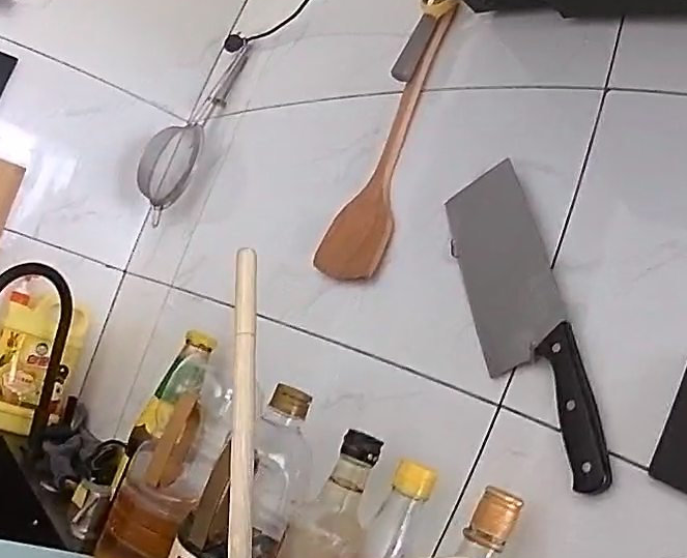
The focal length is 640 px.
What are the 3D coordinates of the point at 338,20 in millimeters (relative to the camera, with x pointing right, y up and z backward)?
(4, 387, -898)

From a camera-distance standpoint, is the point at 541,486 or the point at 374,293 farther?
the point at 374,293

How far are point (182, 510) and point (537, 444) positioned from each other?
0.341 m

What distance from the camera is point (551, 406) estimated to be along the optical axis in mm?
457

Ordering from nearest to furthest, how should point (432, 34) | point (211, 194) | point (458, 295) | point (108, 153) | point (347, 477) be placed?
point (347, 477) → point (458, 295) → point (432, 34) → point (211, 194) → point (108, 153)

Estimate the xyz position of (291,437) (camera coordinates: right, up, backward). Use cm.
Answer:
(-4.5, -13.9, -55.1)

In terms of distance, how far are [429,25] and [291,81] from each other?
0.283m

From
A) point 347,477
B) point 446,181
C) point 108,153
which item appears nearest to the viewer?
point 347,477

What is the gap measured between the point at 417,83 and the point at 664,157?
307mm

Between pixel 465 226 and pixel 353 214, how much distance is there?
15.2 centimetres

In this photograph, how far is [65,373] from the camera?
0.979 metres

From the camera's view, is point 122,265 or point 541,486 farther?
point 122,265

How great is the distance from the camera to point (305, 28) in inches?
37.79

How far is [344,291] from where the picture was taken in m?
0.670

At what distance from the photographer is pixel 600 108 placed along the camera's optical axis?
0.529m

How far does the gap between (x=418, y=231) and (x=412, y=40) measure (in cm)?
23.9

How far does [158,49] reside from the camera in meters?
1.081

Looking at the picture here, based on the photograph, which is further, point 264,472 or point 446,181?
point 446,181

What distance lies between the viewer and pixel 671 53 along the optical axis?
0.494m

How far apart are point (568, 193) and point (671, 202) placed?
0.094 meters

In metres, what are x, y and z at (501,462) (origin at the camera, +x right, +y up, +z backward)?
(0.123, -0.134, -0.468)

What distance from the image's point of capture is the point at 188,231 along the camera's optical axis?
0.976 meters

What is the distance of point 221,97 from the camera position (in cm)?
107.2
